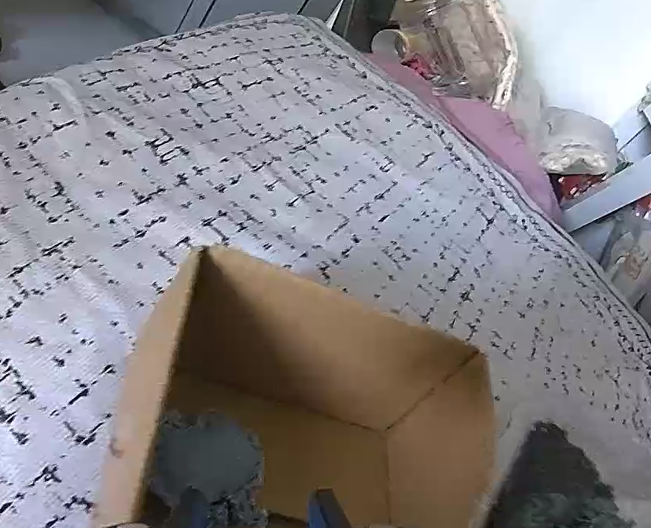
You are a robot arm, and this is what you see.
- lens-to-spot at 487,329 distance: 51.1 cm.
- the spot at 270,25 depth beyond the spot at 151,445: 49.8 cm.
- the spot at 323,64/the spot at 434,298 closer to camera: The spot at 434,298.
- the spot at 310,427 observed depth: 32.9 cm.
- camera depth of the spot at 107,225: 36.2 cm.
